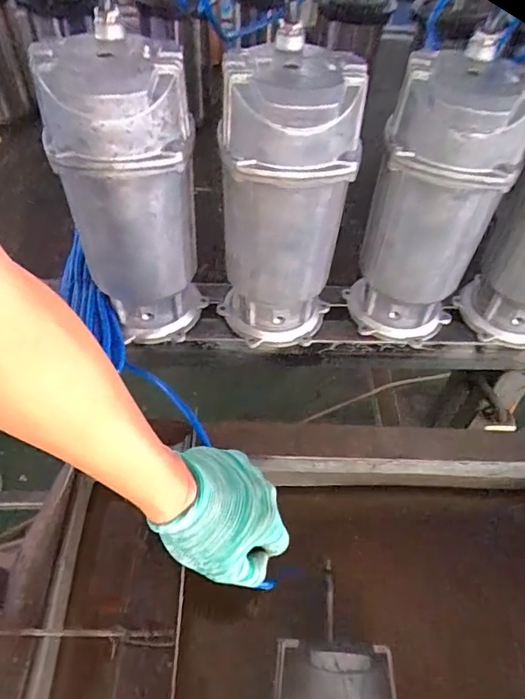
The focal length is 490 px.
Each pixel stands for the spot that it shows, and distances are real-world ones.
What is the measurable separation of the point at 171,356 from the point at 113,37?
0.343 meters

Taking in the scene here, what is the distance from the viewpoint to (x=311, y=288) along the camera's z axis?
54.4 centimetres

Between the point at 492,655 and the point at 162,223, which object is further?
the point at 492,655

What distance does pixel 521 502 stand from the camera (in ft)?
1.873

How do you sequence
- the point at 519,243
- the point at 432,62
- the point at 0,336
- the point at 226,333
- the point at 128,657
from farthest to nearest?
the point at 226,333
the point at 519,243
the point at 432,62
the point at 128,657
the point at 0,336

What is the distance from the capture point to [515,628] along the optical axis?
0.559 m

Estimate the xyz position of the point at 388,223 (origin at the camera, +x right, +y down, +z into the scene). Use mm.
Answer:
(133, -134, 522)

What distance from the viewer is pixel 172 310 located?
592 millimetres

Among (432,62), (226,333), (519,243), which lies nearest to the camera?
(432,62)

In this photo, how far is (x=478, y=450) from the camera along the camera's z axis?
1.730 feet

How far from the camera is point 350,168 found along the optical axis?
0.438 meters

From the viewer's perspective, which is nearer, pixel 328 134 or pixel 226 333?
pixel 328 134

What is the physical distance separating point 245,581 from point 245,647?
8.63 inches

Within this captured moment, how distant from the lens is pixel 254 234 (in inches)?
19.24

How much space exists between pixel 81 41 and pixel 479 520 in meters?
0.652

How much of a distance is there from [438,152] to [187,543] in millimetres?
399

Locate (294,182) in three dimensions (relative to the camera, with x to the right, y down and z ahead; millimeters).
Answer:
(28, -146, 434)

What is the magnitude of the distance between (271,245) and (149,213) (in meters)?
0.120

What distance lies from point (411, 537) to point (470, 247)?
1.181 feet

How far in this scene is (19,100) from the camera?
0.899 m

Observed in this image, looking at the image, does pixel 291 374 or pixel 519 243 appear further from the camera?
pixel 291 374

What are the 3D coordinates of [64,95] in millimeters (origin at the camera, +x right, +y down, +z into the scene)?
(-156, -201, 398)

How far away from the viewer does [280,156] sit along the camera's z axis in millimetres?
418
